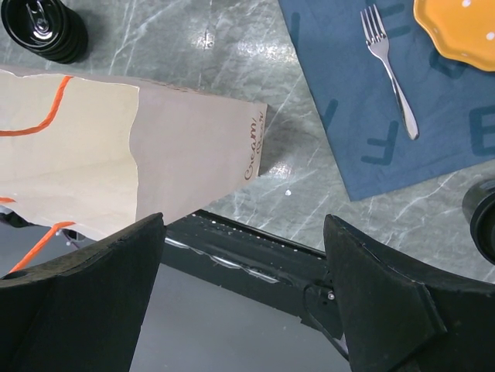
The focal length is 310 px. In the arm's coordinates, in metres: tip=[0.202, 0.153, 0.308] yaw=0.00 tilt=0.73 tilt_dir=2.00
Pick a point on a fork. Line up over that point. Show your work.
Fork: pixel (377, 40)
Spot straight below the gripper: (329, 152)
Error right in the image ≈ 0.052 m
Error up in the image ≈ 0.138 m
Image right, in the arm's axes = (cos(yaw), sin(yaw)) = (cos(0.00), sin(0.00)) = (1.000, 0.000)
Image up, in the arm's axes = (-sin(yaw), cos(yaw)) = (0.000, 1.000)
Move = error right × image right + error up × image up = 0.052 × (1.000, 0.000) + 0.138 × (0.000, 1.000) = (0.052, 0.138) m
Goal = tip + move = (0.202, 0.153) + (0.052, 0.138) = (0.254, 0.291) m
Length of the move = √(0.052² + 0.138²) = 0.147 m
Lined up already (within 0.02 m)? 0.147 ≥ 0.02, so no
